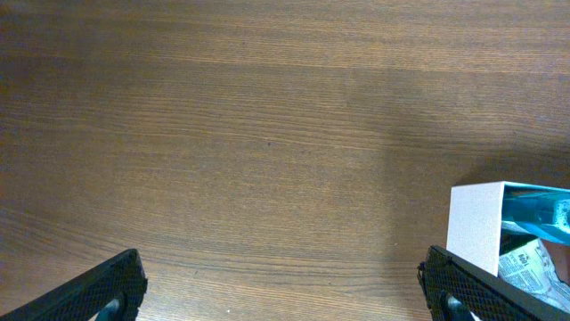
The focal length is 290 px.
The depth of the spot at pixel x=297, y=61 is 38.3 centimetres.
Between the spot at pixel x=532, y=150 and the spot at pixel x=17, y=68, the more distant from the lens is the spot at pixel x=17, y=68.
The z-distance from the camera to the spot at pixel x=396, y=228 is 33.8 centimetres.
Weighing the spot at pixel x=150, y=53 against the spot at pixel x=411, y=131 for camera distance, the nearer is the spot at pixel x=411, y=131.
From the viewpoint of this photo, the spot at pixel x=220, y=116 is 38.2 centimetres away.
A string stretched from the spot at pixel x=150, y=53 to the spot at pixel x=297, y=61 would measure 20.9 centimetres.
